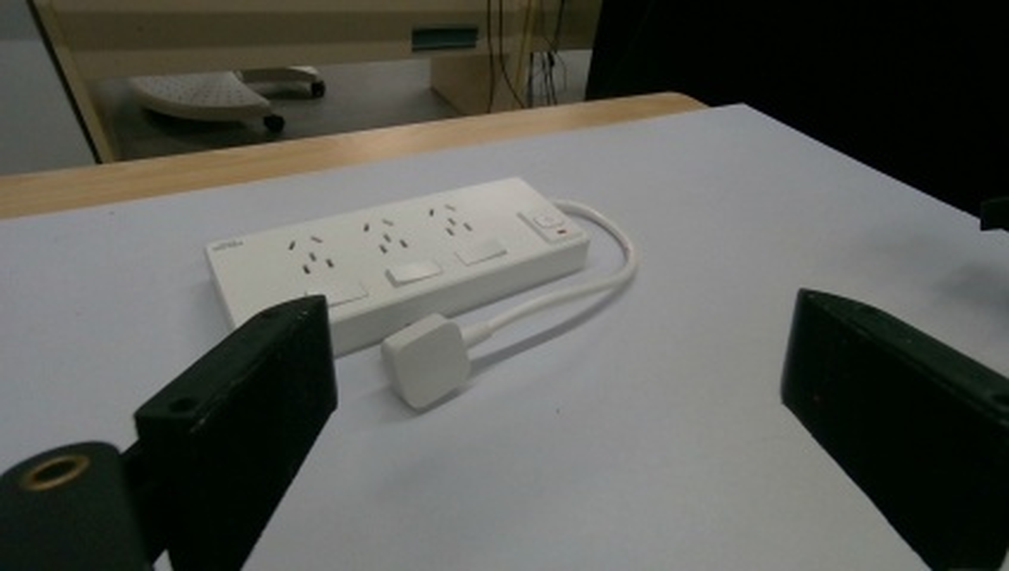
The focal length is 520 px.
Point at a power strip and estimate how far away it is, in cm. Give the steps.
Pixel: (405, 260)
Edge pixels: (226, 309), (584, 232)
Size in the image = sqrt((584 - 226)^2 + (309 - 232)^2) = 366 px
Real size ≈ 21.1 cm
Depth = focal length * real size / size in the image = 520 * 21.1 / 366 = 30.0 cm
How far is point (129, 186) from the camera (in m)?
0.388
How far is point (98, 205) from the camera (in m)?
0.330
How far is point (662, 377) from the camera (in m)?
0.287
